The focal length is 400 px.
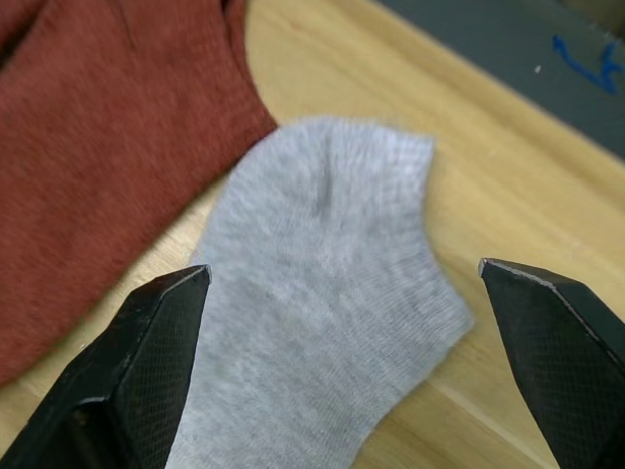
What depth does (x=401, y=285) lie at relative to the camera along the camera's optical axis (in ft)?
0.444

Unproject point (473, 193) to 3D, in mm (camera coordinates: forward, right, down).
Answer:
(141, 58, -15)

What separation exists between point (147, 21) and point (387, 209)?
0.109 metres

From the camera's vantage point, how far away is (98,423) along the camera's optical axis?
5.7cm

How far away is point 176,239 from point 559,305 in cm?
11.7

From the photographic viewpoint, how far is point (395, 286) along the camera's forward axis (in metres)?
0.135

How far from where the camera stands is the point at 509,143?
143 millimetres

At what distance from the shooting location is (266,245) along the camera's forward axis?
0.137 metres

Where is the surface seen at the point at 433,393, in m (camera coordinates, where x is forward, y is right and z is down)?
(0.135, 0.041, 0.054)

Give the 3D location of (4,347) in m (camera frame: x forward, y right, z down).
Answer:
(0.130, -0.102, 0.037)

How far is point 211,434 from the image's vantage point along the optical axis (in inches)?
5.02

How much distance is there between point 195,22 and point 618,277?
0.578ft

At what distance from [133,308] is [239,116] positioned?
0.088 meters

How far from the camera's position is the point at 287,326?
0.440 ft

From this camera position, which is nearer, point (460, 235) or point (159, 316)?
point (159, 316)

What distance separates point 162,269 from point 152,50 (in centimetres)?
7.8

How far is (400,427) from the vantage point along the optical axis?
5.26 inches

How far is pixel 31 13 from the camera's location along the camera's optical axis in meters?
0.145

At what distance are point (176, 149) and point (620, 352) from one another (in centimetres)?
13.3
